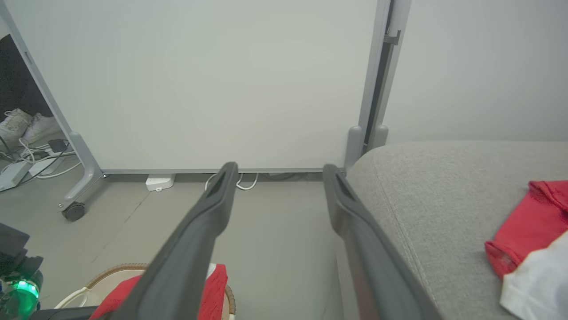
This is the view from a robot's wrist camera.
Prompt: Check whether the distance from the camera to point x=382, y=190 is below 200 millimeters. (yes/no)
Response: no

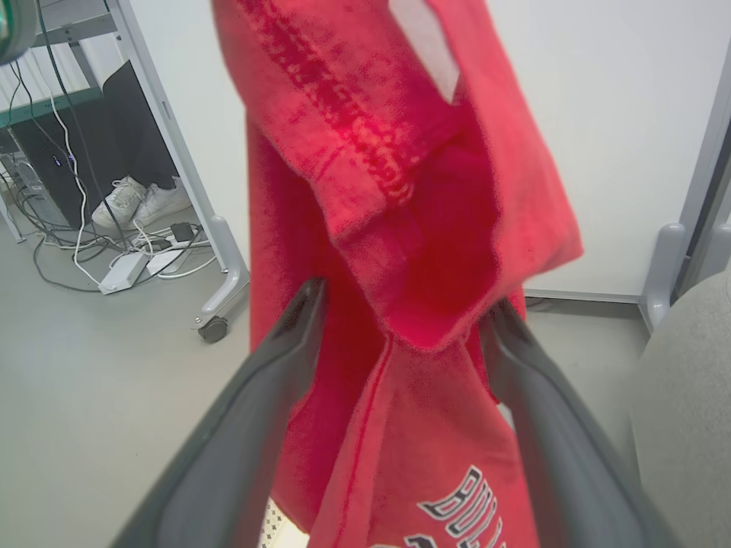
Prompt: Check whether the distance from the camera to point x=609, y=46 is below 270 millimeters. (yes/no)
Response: no

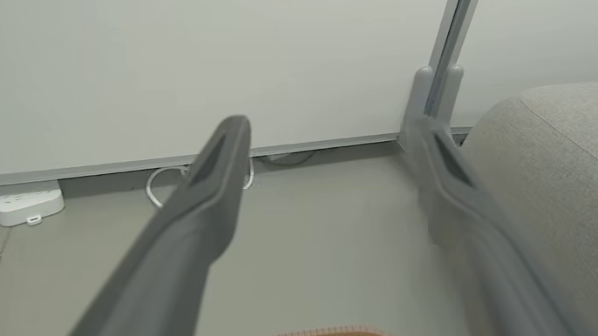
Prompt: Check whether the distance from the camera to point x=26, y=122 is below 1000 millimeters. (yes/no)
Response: yes

